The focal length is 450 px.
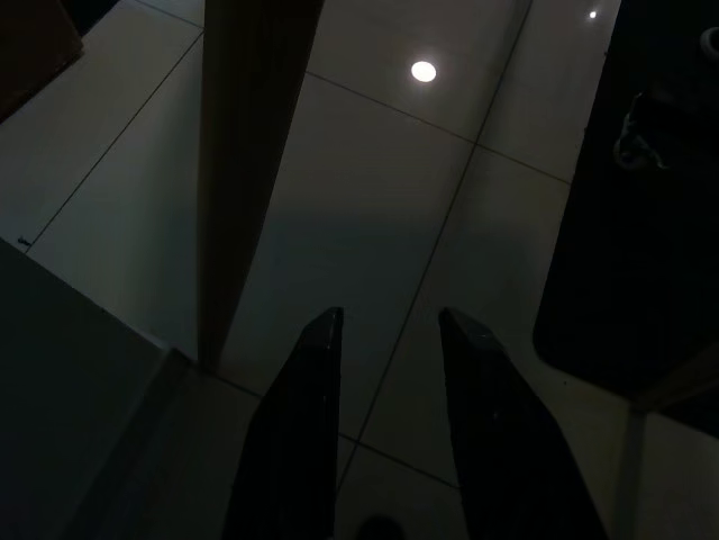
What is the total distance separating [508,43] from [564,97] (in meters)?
0.175

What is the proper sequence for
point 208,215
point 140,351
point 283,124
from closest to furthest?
point 283,124
point 208,215
point 140,351

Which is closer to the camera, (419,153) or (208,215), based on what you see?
(208,215)

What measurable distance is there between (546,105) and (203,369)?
2.704 ft

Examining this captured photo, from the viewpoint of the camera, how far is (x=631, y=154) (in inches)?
34.25

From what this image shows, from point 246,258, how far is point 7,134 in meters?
0.728

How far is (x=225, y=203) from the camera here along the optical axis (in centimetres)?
28.0

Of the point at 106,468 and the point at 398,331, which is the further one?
the point at 398,331

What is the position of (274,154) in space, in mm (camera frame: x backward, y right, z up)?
(-257, -50, 68)

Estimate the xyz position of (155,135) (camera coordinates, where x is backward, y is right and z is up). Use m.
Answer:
(-0.805, -0.374, 0.250)

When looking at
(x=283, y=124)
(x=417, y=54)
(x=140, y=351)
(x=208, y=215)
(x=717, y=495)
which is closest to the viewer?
(x=283, y=124)

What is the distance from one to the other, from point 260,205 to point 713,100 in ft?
3.688

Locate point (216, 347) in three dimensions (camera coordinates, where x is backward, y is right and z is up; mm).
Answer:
(-538, -175, -90)

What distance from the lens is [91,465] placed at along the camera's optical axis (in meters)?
0.483

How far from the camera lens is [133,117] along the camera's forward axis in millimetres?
813

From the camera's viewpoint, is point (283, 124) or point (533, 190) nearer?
point (283, 124)

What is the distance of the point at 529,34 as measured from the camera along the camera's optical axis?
97.9 cm

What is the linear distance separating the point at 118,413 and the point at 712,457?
33.71 inches

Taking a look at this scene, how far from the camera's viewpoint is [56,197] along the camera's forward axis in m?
0.746

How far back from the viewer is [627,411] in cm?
69.9

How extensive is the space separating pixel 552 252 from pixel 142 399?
68.7cm

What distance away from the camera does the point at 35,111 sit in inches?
31.56

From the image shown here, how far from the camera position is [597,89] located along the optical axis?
3.081ft
